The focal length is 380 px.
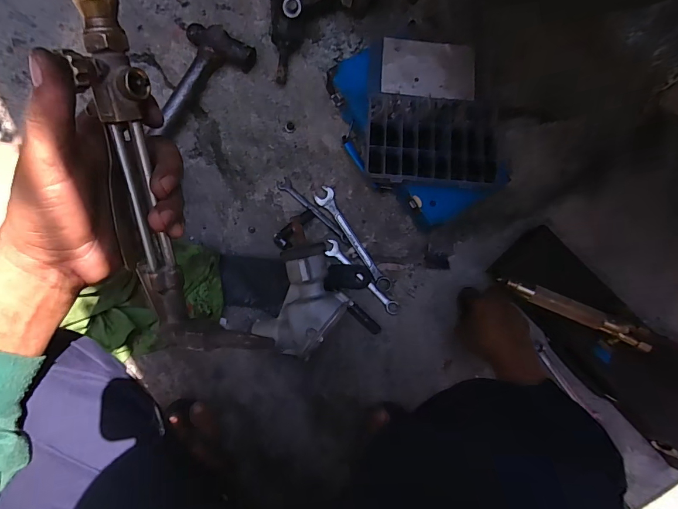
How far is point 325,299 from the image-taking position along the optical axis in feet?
1.727

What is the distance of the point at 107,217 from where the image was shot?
0.251 meters

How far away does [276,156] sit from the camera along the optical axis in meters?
0.663

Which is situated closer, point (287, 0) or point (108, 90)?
point (108, 90)

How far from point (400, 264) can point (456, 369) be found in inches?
7.58

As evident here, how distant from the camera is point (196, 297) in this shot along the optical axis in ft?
2.012

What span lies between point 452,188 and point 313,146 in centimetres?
24.3

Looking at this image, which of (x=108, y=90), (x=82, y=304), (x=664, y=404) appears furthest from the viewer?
(x=664, y=404)

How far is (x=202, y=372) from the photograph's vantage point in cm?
60.6

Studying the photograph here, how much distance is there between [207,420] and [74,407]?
34.4 cm

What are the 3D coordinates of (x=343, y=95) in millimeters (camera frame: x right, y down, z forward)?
(4, -260, 628)

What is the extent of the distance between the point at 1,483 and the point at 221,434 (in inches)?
14.95

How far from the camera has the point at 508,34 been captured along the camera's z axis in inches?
30.96

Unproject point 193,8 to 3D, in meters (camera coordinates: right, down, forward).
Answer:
(-0.266, -0.446, 0.671)

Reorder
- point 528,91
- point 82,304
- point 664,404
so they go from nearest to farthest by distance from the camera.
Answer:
point 82,304 → point 664,404 → point 528,91

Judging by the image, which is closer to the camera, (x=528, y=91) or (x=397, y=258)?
(x=397, y=258)

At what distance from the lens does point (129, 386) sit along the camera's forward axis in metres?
0.332

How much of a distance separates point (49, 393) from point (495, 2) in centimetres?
95.6

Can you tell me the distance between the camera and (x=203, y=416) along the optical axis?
0.588m

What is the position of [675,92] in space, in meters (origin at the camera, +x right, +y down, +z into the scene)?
(0.230, -0.111, 0.287)

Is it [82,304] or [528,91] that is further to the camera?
[528,91]

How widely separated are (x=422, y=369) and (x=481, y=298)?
0.503 feet

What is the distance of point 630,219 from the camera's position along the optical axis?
71.2 cm
